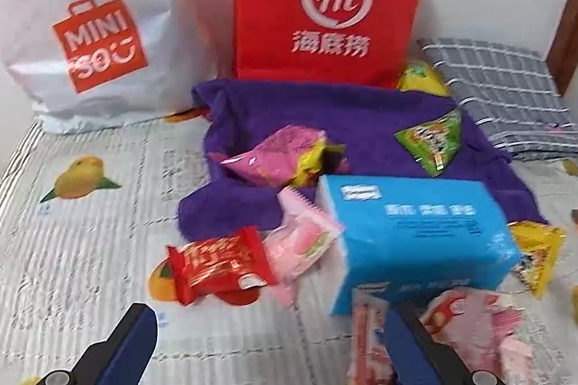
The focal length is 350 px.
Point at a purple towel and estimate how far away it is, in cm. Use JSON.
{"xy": [360, 118], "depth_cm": 43.2}
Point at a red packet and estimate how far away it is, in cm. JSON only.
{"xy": [224, 264], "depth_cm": 23.4}
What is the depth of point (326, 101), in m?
0.434
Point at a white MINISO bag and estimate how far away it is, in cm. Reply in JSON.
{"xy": [91, 23], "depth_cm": 28.7}
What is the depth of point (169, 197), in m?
0.310
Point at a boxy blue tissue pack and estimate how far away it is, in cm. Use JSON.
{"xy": [417, 238], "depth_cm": 22.0}
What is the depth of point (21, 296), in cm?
22.5
